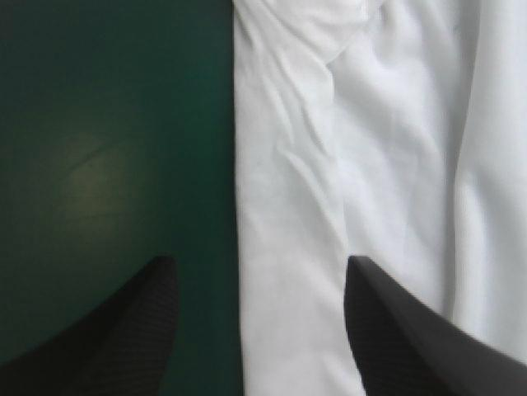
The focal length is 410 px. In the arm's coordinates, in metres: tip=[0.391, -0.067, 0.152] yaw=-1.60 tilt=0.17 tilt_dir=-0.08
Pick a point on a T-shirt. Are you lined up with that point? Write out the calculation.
T-shirt: at (370, 165)
Where the gripper would land: (261, 217)
Offset right in the picture: about 0.049 m
Offset up in the picture: about 0.022 m
Picture right, in the arm's axes = (cos(yaw), sin(yaw)) = (cos(-1.60), sin(-1.60)) = (-0.029, -1.000)
Picture up, in the arm's axes = (-sin(yaw), cos(yaw)) = (1.000, -0.029)
Move = offset right * picture right + offset up * picture up = 0.049 * (-0.029, -1.000) + 0.022 * (1.000, -0.029) = (0.021, -0.050) m
New position = tip + move = (0.391, -0.067) + (0.021, -0.050) = (0.412, -0.117) m
Length of the move = sqrt(0.021^2 + (-0.050)^2) = 0.054 m
Lined up (within 0.02 m)? 0.054 >= 0.02, so no
